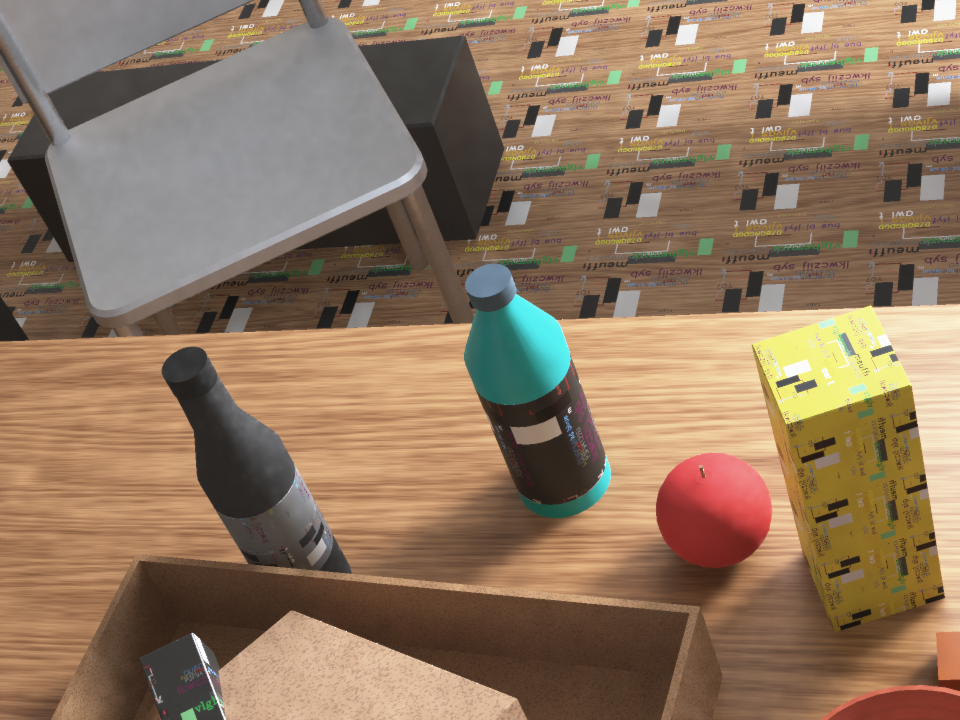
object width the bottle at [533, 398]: 6.5 cm
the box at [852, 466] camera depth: 98.4 cm
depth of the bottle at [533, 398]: 112.9 cm
